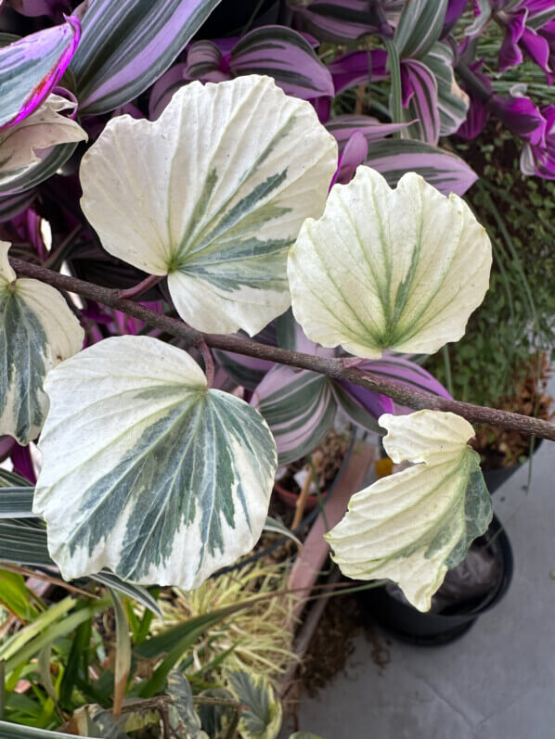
Does the black plastic pot at (448, 615) appear deeper in the image than the striped purple leaf at (264, 59)?

yes

Depth of the spot at pixel (118, 136) from the viewer (centimeters)?

About 24.8 centimeters from the camera.

Please report the distance between the lens and the spot at pixel (178, 256). (Unit: centimeters)

I'd say 27.3 centimeters.

Give me the depth of the spot at pixel (348, 298). (Unit: centimeters)

Looks like 24.6 centimeters.

